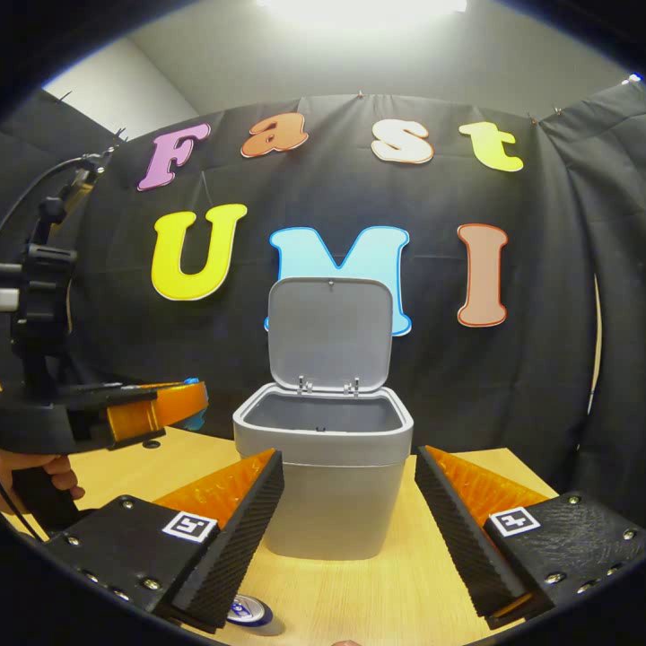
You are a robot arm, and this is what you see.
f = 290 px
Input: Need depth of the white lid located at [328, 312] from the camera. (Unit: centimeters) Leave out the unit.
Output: 42.1
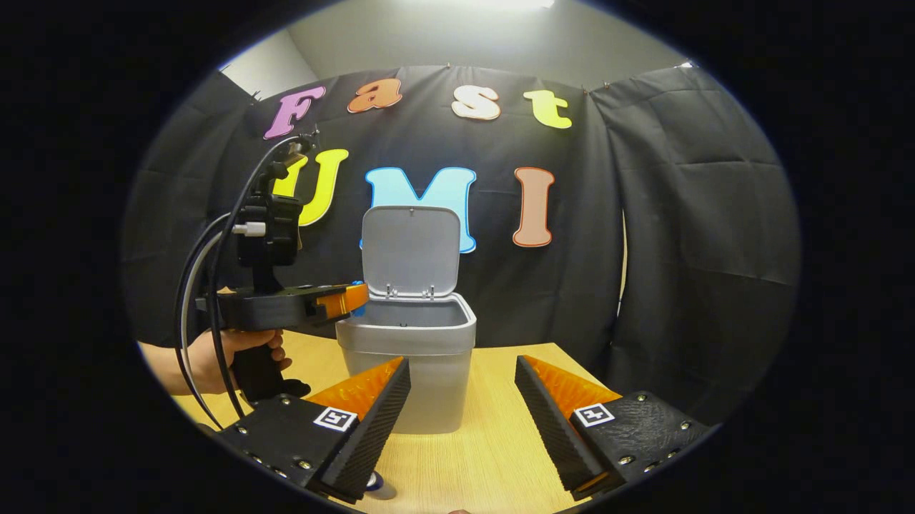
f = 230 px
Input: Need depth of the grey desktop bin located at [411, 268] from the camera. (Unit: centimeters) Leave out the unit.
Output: 43.4
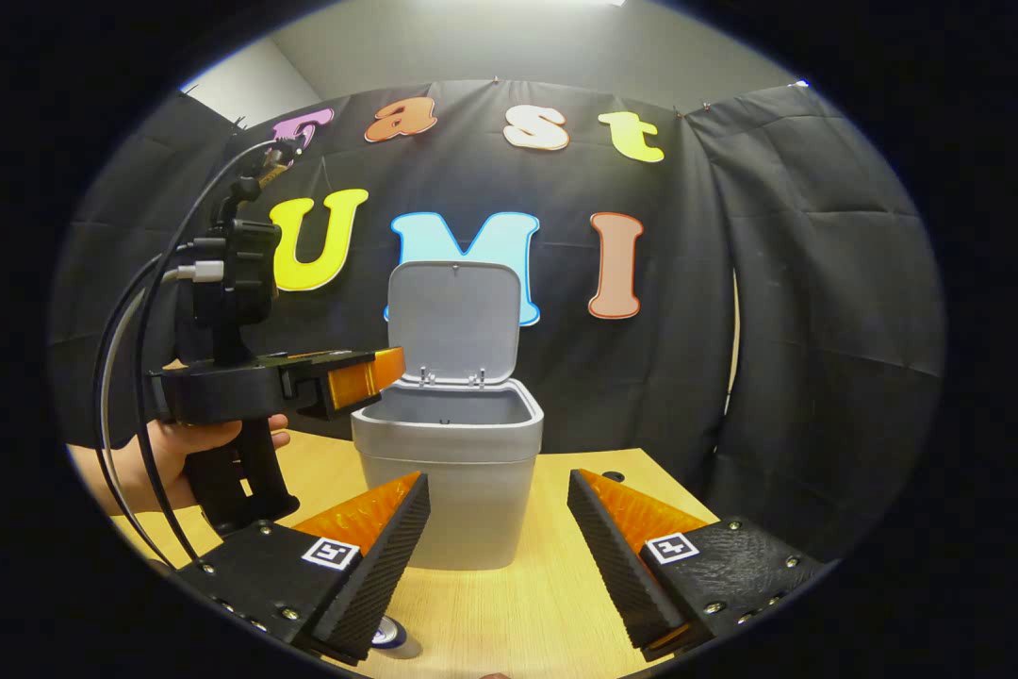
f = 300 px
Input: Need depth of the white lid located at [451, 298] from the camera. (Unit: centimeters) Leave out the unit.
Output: 40.9
